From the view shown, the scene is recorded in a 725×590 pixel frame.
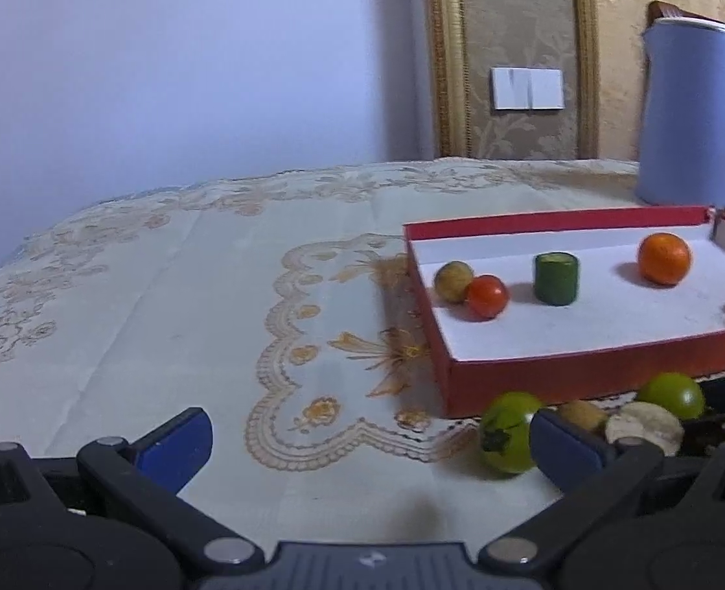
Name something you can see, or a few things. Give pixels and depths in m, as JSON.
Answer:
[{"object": "box", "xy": [631, 362], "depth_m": 0.208}, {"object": "blue kettle", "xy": [702, 112], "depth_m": 0.403}, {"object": "loose fruits", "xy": [508, 433], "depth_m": 0.176}, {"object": "patterned cloth", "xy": [191, 274], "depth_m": 0.406}]

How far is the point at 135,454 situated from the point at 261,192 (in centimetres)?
55.9

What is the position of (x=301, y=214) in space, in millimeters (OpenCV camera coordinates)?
(-67, -88, 521)

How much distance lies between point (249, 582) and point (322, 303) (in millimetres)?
283

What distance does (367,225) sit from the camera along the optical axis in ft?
1.55

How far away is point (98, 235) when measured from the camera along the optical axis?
0.54 m

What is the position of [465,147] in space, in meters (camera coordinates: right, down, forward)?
(0.207, -0.298, 0.930)

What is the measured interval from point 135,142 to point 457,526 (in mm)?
957

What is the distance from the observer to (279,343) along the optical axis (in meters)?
0.29

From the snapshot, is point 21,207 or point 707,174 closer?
point 707,174

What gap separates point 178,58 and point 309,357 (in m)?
0.82

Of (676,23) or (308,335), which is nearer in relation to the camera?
(308,335)

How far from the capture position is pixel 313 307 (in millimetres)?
331

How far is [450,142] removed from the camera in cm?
92.2

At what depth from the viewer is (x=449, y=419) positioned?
0.22 meters

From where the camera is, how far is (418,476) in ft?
0.63

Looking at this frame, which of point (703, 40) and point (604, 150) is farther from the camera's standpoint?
point (604, 150)

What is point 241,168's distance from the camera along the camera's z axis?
95.2 cm
